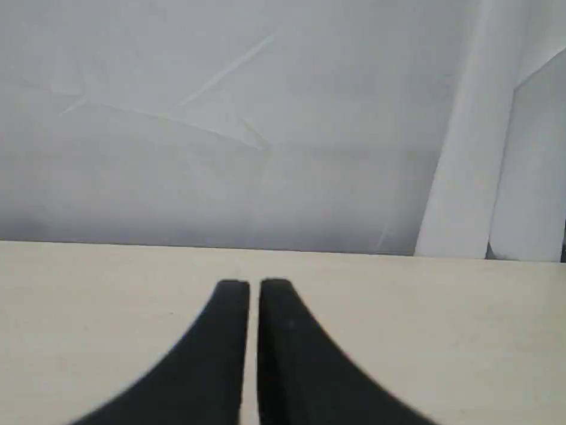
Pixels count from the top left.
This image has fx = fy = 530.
Operator: what is distance of the spot at pixel (330, 290) to the camera
Report lengths in inches.
Robot: 24.3 inches
Operator: Find the distance between the spot at pixel (27, 44) and the camera. Report lengths in inches.
Robot: 24.2 inches
Operator: how far away is the spot at pixel (392, 238) from the camera in this shot
Report lengths in inches.
Robot: 29.4 inches
Operator: How far away from the viewer does the spot at pixel (474, 182) sit? Report lengths in inches.
Robot: 27.6 inches
Operator: Which sits further from the lens, the spot at pixel (484, 359) or the spot at pixel (47, 188)?
Robot: the spot at pixel (47, 188)
Operator: please estimate depth for the spot at pixel (383, 303)
Report lengths in inches.
Robot: 23.8 inches
